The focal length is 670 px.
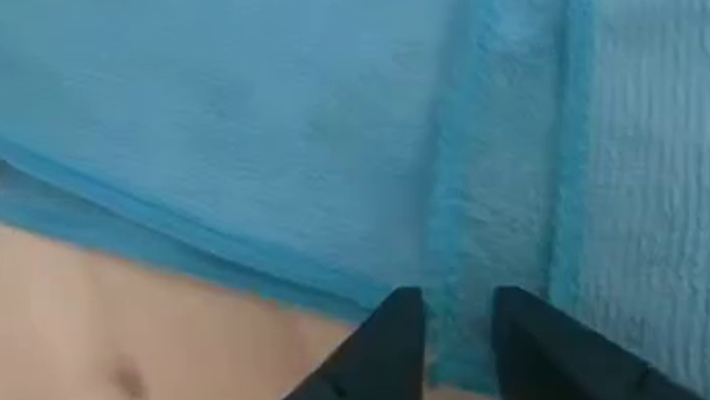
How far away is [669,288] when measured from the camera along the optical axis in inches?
4.46

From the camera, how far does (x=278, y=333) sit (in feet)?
0.413

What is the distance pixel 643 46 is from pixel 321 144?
6.3 cm

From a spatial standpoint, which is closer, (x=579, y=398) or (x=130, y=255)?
(x=579, y=398)

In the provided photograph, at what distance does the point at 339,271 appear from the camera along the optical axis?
12.4cm

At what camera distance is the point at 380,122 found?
0.126 m

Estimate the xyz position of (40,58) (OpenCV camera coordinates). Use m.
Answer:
(-0.066, -0.030, 0.142)

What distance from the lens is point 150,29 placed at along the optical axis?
139mm

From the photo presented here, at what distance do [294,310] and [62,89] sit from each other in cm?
6.7

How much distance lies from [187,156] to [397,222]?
0.044 m

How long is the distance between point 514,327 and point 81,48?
0.105 m

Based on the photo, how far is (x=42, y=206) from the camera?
0.137 m

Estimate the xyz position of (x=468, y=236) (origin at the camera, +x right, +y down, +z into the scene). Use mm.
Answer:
(21, 7, 120)

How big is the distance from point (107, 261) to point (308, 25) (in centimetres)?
6.1

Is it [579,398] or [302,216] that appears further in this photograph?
[302,216]

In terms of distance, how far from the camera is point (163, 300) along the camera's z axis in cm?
13.1

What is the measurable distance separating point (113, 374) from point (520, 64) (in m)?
0.097

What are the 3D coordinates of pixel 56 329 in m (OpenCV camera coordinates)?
(-0.058, 0.025, 0.134)

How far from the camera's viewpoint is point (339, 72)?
5.07 inches

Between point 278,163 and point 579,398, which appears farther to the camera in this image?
point 278,163

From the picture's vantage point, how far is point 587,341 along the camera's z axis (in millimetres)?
82
